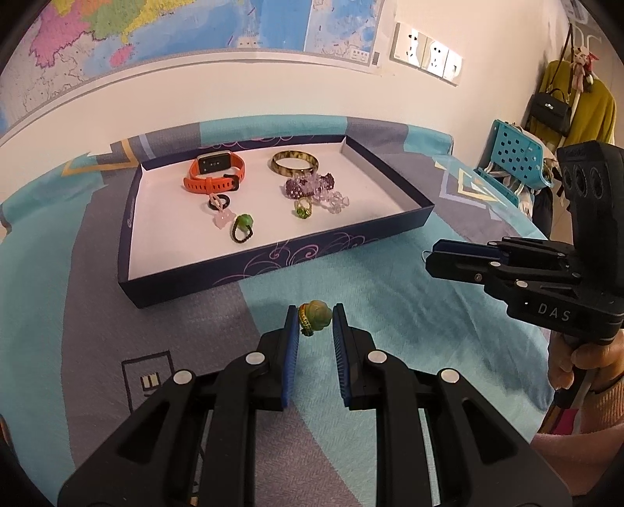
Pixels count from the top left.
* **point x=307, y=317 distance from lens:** 5 inches
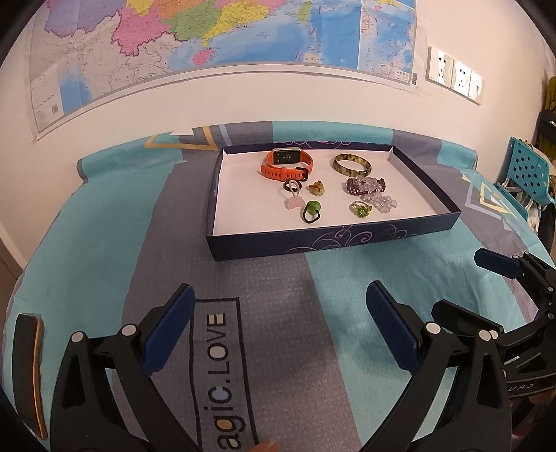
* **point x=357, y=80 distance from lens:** 12 inches
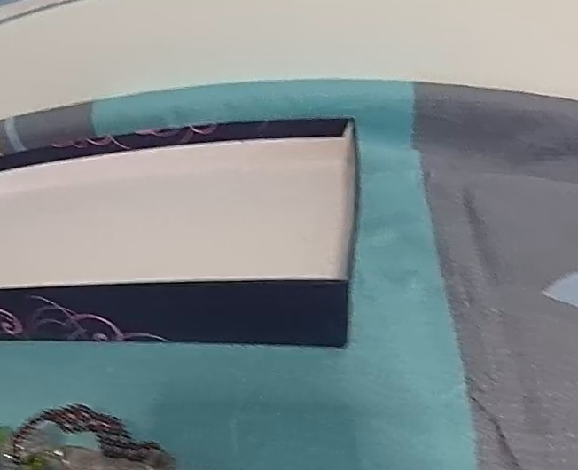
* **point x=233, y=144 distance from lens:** 14 inches
